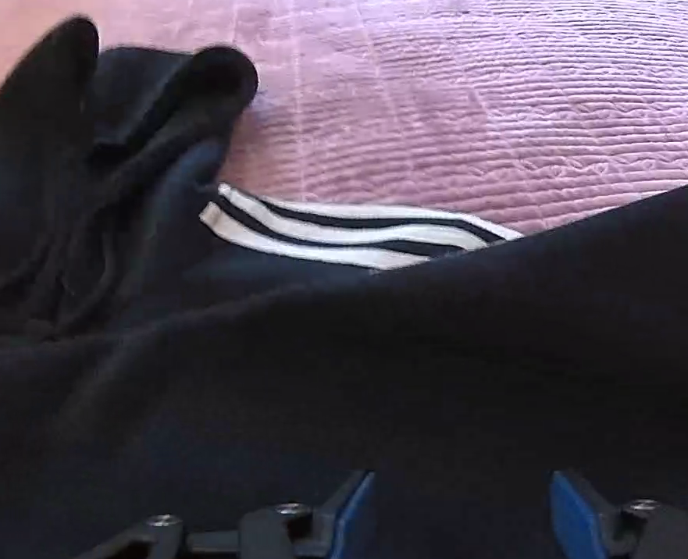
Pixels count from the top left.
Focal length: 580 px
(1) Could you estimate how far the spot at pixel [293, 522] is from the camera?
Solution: Estimated at 9.3 cm.
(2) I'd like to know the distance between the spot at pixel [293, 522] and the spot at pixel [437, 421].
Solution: Looks like 8.1 cm.
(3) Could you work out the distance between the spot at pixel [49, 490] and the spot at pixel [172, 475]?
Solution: Around 4.9 cm, point to point.
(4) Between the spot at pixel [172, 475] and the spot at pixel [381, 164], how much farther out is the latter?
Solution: It's 16.1 cm farther away.
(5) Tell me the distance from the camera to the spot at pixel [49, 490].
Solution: Looks like 17.0 cm.
